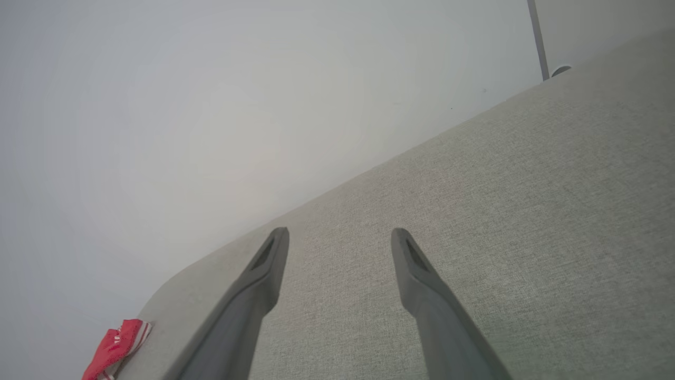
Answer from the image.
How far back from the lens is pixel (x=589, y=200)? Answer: 18.0 centimetres
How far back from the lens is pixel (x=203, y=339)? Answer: 6.1 centimetres
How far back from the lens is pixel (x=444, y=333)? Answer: 6.4 centimetres
